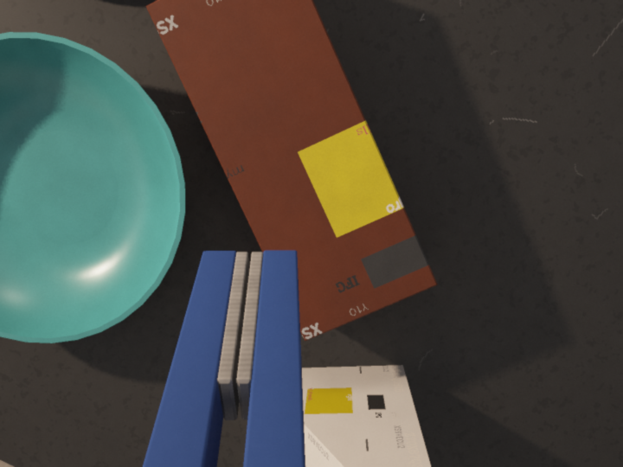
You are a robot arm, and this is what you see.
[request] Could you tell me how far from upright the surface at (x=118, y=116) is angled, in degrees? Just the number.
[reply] 56
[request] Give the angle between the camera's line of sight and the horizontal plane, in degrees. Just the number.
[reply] 81
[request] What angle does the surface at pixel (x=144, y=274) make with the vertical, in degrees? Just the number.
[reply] 38
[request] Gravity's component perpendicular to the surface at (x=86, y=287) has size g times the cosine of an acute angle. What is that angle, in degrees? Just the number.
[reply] 36
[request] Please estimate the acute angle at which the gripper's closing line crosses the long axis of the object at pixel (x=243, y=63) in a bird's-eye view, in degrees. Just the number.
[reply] 66
